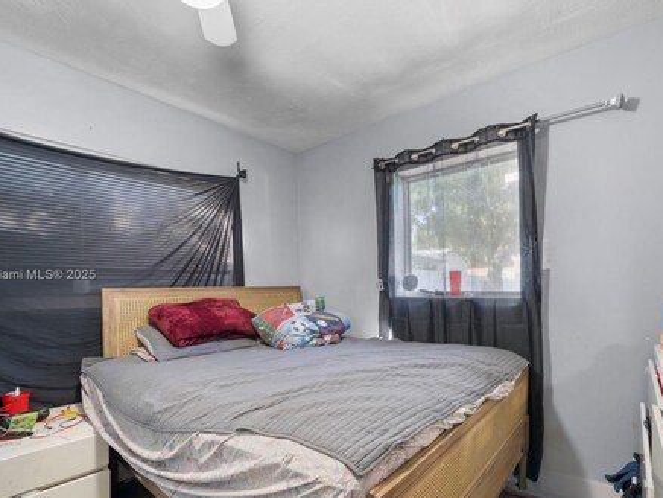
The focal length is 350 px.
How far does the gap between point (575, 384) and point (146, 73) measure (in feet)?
10.1

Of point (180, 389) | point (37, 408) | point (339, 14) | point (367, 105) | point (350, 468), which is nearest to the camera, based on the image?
point (350, 468)

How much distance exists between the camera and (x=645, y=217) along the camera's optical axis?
155 centimetres

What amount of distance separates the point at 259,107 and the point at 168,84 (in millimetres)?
555

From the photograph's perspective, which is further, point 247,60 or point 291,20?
point 247,60

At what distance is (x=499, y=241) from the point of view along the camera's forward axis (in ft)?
6.55

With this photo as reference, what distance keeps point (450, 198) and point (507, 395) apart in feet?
4.16

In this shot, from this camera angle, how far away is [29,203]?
7.34ft

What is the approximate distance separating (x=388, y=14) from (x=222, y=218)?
1.86 meters

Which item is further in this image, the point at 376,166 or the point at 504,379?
the point at 376,166

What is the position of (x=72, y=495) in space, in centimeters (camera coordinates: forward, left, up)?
(172, 113, -112)

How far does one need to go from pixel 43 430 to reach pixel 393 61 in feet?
8.63

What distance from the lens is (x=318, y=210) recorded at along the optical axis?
10.9ft

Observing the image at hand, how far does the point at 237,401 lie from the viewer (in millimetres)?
1201

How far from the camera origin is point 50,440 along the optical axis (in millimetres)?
1770

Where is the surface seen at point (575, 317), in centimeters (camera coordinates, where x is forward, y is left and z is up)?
(173, -135, -38)

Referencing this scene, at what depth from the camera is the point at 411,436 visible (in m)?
0.89

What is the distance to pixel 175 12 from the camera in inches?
74.2

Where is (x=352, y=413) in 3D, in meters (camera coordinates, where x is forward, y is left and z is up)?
(0.98, -0.07, -0.47)

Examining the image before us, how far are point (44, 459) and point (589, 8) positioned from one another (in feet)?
10.4

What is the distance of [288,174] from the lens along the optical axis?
3.51 m

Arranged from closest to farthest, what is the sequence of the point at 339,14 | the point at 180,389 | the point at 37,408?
the point at 180,389 < the point at 339,14 < the point at 37,408

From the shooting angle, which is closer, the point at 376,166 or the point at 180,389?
the point at 180,389
